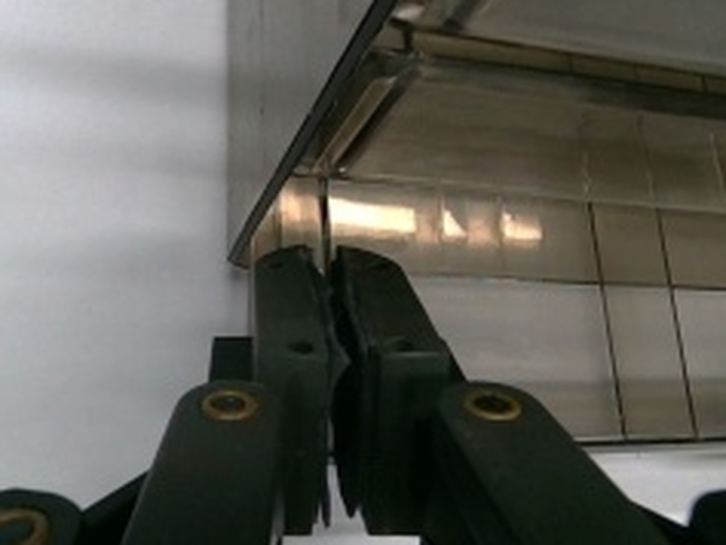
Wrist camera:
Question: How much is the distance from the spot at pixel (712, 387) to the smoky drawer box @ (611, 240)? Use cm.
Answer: Roughly 3.8 cm.

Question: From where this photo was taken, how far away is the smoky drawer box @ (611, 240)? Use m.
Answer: Roughly 0.157 m.

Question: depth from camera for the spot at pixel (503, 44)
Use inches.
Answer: Roughly 2.5 in.

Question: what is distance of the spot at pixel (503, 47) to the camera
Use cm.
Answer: Roughly 6.5 cm.

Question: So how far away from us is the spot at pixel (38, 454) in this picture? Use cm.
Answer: Roughly 10.4 cm.

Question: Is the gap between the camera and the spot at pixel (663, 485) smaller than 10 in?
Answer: Yes.

